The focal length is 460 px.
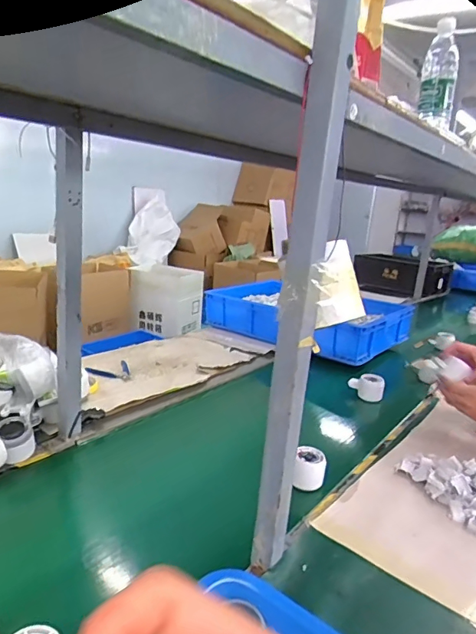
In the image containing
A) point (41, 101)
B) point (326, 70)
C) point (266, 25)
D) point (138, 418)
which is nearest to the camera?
point (266, 25)

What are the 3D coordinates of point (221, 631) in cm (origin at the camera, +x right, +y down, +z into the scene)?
(-0.5, 9.6, 14.0)

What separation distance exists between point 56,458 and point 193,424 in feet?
1.02

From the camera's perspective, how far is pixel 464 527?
684 millimetres

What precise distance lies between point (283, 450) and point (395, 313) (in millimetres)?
1267

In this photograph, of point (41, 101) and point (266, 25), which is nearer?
point (266, 25)

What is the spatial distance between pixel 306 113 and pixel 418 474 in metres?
0.64

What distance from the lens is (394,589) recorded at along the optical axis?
0.57 meters

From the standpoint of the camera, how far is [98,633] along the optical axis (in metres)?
0.13

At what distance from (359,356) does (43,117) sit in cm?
100.6

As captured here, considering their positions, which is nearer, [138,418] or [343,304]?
[343,304]

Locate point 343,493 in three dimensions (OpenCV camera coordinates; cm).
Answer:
(16.9, 28.1, 73.2)

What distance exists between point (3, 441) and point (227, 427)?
477 millimetres

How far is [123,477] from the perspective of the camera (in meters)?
0.94

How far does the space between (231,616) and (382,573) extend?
533 millimetres

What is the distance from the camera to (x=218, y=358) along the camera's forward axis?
4.278 ft

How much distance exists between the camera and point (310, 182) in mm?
453

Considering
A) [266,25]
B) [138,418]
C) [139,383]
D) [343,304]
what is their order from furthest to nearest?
[139,383] → [138,418] → [343,304] → [266,25]

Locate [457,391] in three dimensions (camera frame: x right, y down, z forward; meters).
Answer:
(0.435, 0.148, 0.915)

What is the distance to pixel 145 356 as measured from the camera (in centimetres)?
126.3

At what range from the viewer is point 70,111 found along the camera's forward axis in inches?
26.65

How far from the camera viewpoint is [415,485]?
2.557 ft
